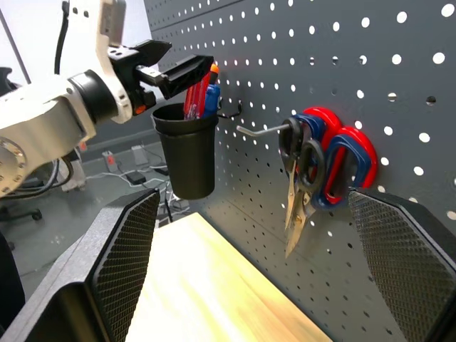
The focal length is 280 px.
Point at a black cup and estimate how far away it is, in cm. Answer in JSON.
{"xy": [187, 139], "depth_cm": 32.1}
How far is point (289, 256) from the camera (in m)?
0.36
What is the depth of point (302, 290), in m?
0.36
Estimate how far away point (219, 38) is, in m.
0.33
